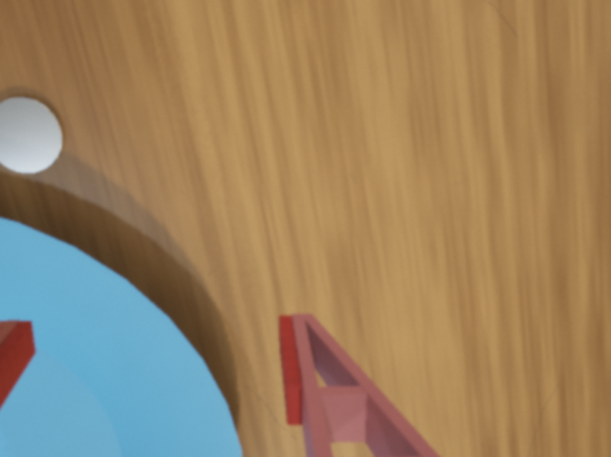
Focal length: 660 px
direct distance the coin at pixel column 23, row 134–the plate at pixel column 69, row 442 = 0.11 meters.
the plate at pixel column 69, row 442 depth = 0.22 meters.
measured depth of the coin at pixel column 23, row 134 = 0.19 meters.
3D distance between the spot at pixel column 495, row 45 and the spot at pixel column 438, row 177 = 0.04 meters.
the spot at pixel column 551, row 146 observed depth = 0.20 meters.
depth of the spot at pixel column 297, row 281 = 0.21 meters.
